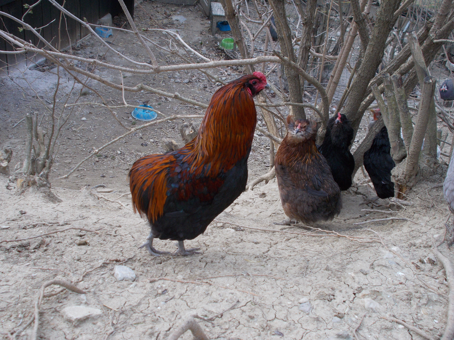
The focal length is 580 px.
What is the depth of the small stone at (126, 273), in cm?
138.5
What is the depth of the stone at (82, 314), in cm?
118.5
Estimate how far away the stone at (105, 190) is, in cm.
225.0
